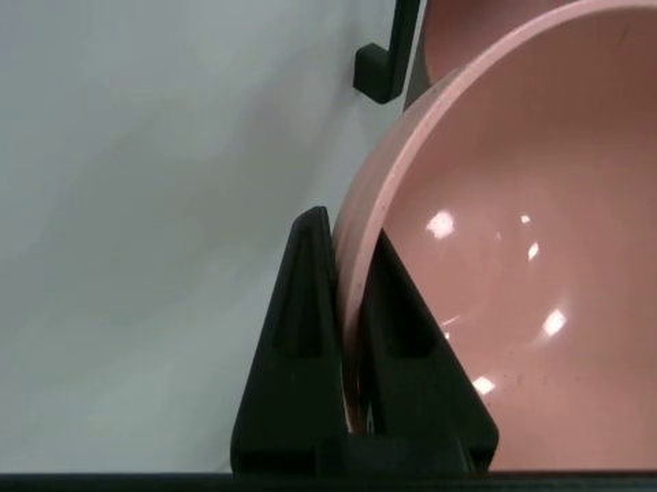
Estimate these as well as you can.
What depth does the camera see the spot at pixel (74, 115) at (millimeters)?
About 139 millimeters.
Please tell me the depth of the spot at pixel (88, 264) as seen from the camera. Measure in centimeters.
About 18 centimeters.
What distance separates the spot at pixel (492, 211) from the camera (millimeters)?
About 168 millimeters.
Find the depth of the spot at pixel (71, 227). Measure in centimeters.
About 16 centimeters.
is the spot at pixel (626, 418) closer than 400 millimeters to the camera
Yes.
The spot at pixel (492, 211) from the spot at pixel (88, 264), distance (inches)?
About 6 inches.
